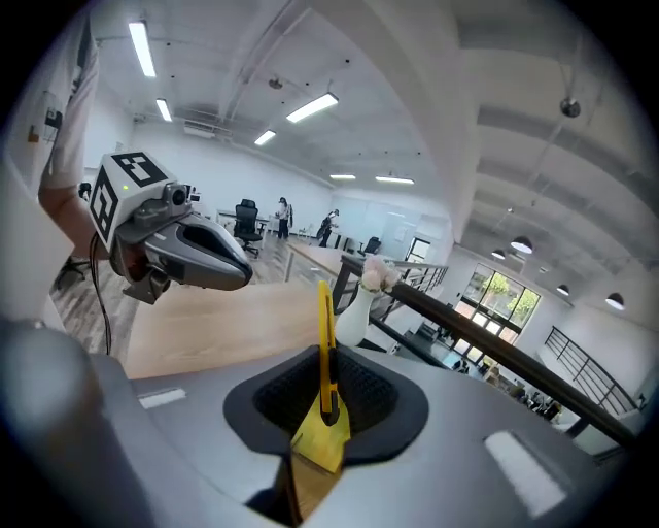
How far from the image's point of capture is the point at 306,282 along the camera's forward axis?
2.915m

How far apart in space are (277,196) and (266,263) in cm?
353.5

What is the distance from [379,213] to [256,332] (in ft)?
18.492

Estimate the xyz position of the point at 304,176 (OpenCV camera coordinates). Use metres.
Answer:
(-1.017, -3.606, 5.603)

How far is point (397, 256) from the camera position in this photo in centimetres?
502.4

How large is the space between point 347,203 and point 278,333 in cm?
606.9

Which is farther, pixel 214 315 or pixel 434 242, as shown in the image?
pixel 434 242

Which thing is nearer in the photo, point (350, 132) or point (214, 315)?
point (214, 315)

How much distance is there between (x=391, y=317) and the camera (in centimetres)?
223.5

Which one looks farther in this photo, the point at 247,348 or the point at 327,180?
the point at 327,180

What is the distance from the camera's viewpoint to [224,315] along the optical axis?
1.698 ft

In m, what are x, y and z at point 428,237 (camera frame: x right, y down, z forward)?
(3.381, -1.030, 4.741)

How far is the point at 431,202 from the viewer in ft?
14.251

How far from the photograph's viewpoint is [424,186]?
14.369ft

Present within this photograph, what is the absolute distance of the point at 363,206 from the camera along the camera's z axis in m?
5.539

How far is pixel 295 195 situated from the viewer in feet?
18.746

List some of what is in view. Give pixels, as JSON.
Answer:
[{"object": "knife", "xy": [326, 345]}]

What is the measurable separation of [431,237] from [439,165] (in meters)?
4.007
